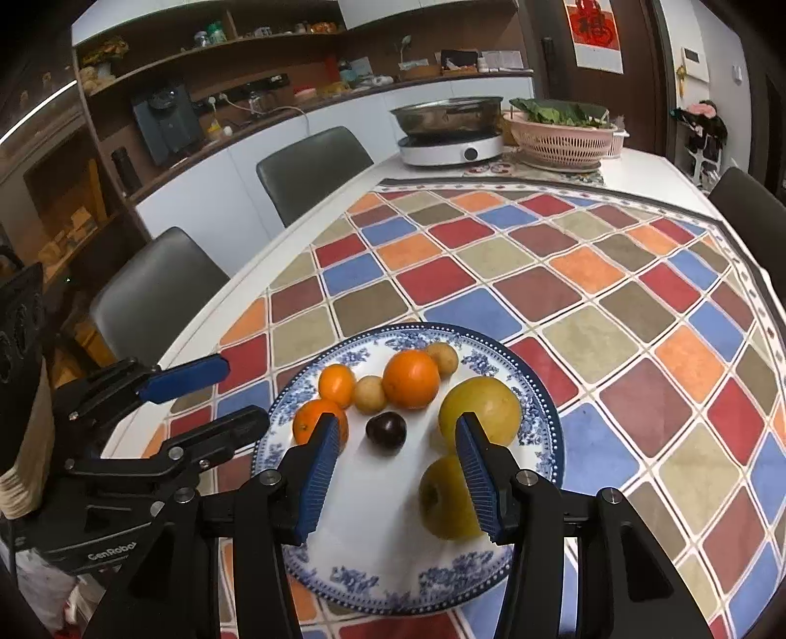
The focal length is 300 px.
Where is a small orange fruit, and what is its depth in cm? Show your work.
Location: (410, 378)
Endpoints: (411, 350), (411, 408)
Span in the image = 408 − 350 = 58 px
True span ≈ 3.8 cm
Distance = focal length × true span / span in the image = 300 × 3.8 / 58 = 19.7 cm
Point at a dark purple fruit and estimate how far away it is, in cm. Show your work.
Location: (386, 429)
Endpoints: (366, 431), (406, 431)
Span in the image = 406 − 366 = 40 px
True span ≈ 2.5 cm
Distance = focal length × true span / span in the image = 300 × 2.5 / 40 = 18.8 cm
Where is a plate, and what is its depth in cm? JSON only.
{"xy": [369, 555], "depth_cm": 14.7}
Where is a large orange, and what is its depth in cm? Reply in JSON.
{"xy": [309, 413], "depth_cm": 18.9}
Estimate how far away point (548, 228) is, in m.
0.339
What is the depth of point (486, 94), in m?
1.205
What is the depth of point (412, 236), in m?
0.391
